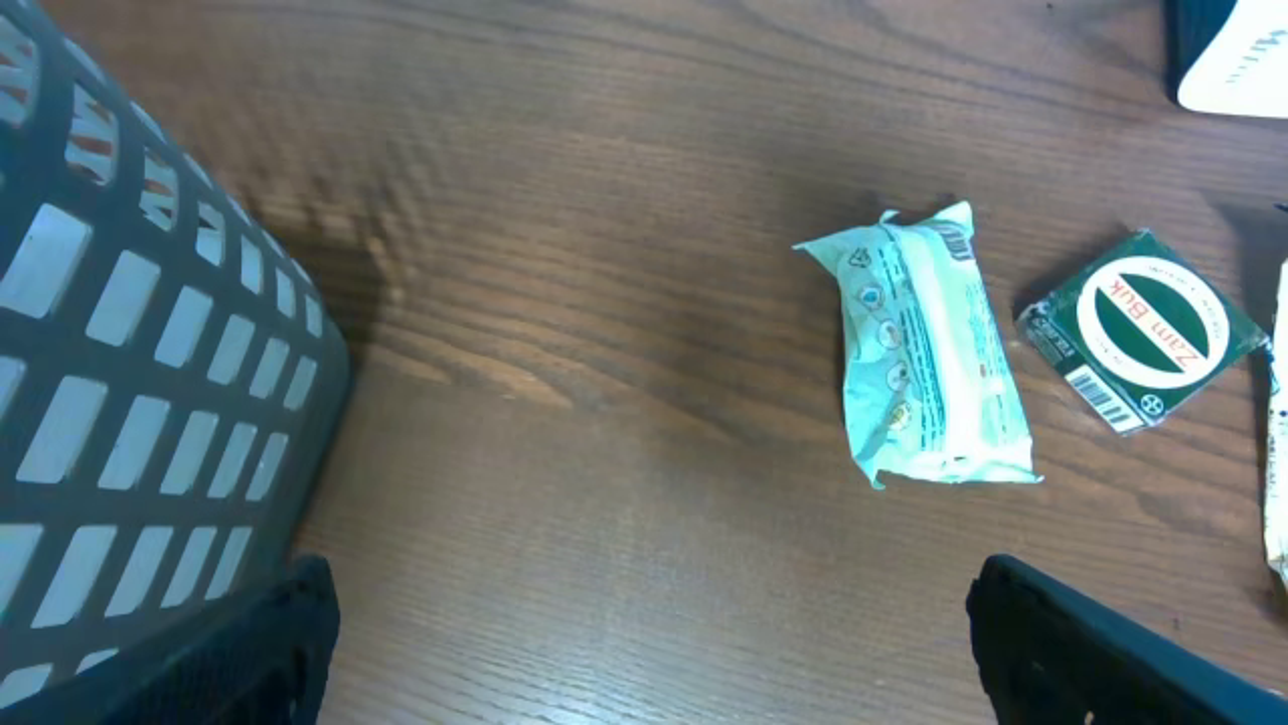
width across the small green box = 64 millimetres
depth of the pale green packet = 247 millimetres
